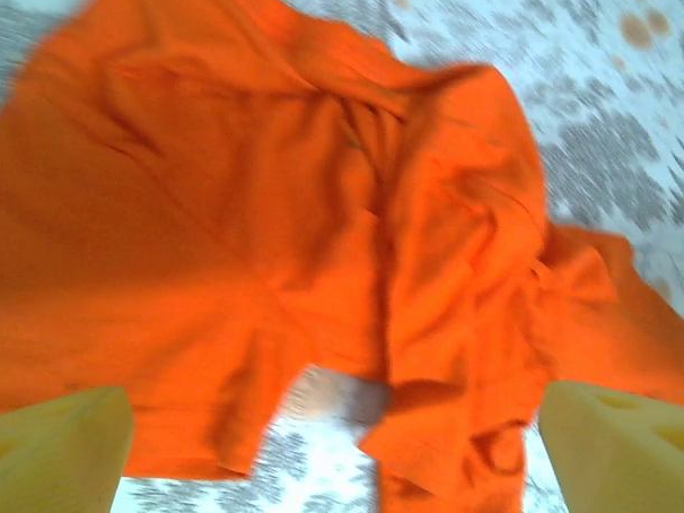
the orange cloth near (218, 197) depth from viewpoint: 23.5 centimetres.
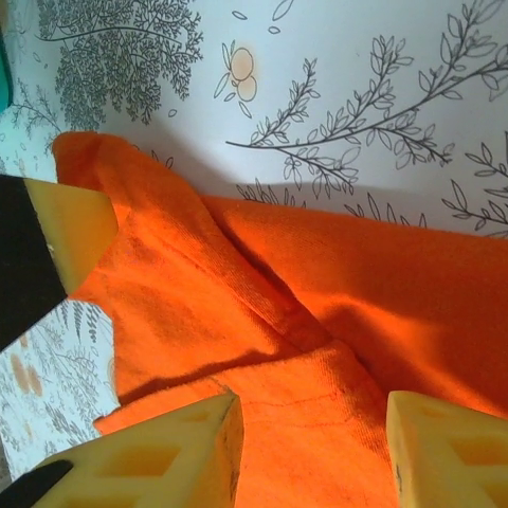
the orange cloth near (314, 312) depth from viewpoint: 11.9 centimetres.
